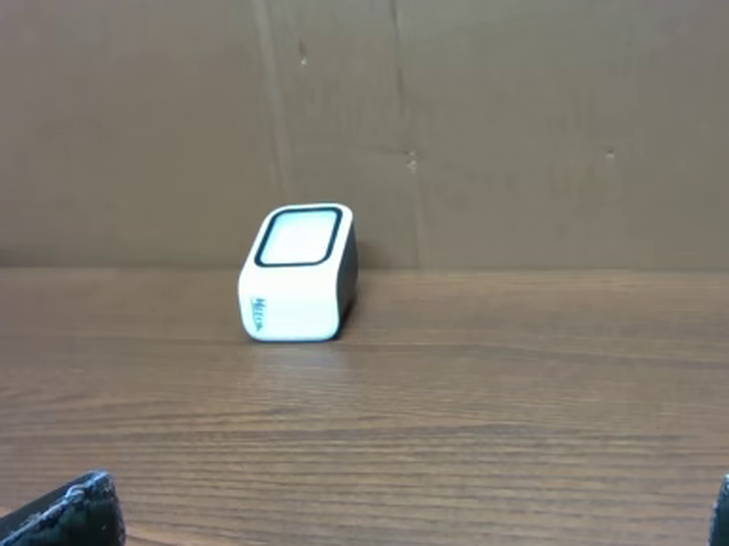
(1) Depth estimate for the point at (17, 452), please. Give it in inches. Just the number.
Solution: 18.0
(2) Say which is more distant from the camera: the point at (70, 213) or the point at (162, 102).
Solution: point at (70, 213)
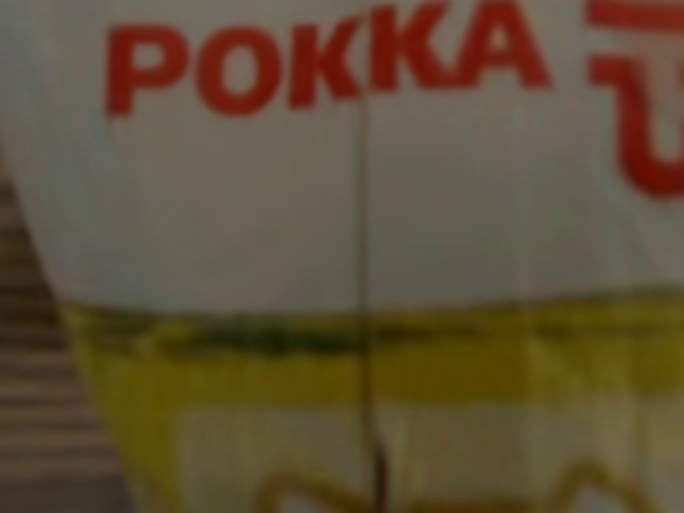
(3) Depth estimate for the point at (655, 326), please. Give it in inches. Just the number.
Solution: 2.3
(4) Say which is more distant from the camera: the point at (20, 329) or the point at (596, 216).
Solution: point at (20, 329)
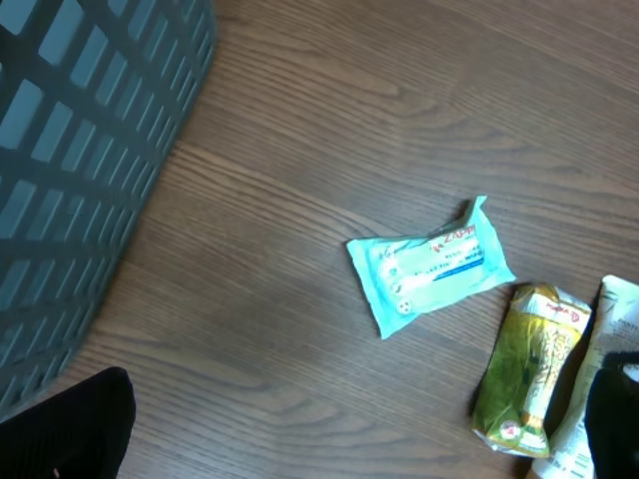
(5) Depth estimate for the point at (514, 119), please. Give it in inches. Just the number.
Solution: 15.1
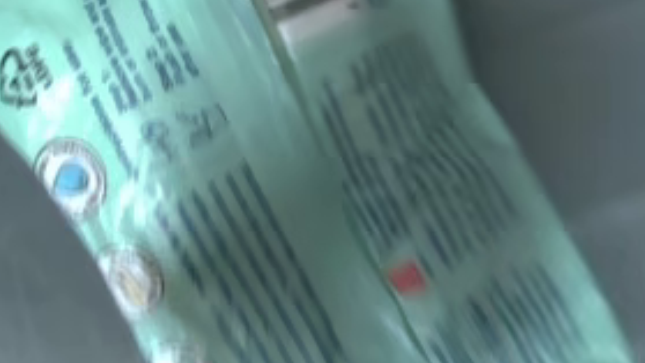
(6) Depth estimate for the point at (359, 248), please. Give it in inches. Just the number.
Solution: 4.8
